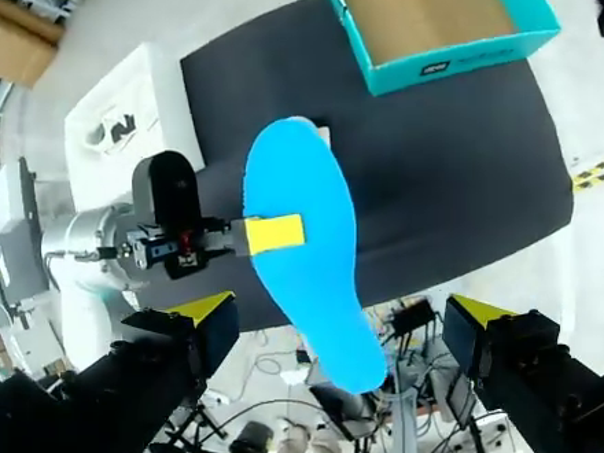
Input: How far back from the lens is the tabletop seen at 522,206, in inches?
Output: About 19.3 in.
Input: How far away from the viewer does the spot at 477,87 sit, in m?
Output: 0.472 m from the camera.
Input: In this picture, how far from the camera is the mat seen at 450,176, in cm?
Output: About 52.0 cm.
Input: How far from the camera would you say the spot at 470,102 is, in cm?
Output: 48.3 cm, roughly.
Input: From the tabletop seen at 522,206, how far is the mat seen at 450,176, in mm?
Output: Looks like 185 mm.
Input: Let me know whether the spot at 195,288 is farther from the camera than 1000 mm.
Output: No
